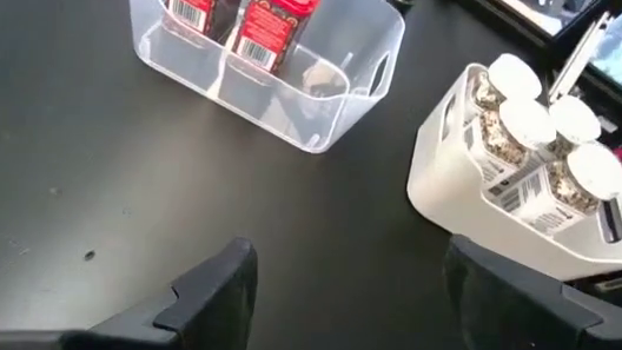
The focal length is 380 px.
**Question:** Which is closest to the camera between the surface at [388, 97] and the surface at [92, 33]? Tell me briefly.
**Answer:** It looks like the surface at [92, 33] is nearer.

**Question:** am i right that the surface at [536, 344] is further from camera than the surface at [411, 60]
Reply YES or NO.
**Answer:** NO

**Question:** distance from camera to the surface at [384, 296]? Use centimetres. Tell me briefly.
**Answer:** Maybe 28.4 centimetres.

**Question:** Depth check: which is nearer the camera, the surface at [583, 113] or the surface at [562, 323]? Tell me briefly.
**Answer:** The surface at [562, 323], I think.

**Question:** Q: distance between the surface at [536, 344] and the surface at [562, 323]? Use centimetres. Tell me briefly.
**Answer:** Roughly 0.9 centimetres.

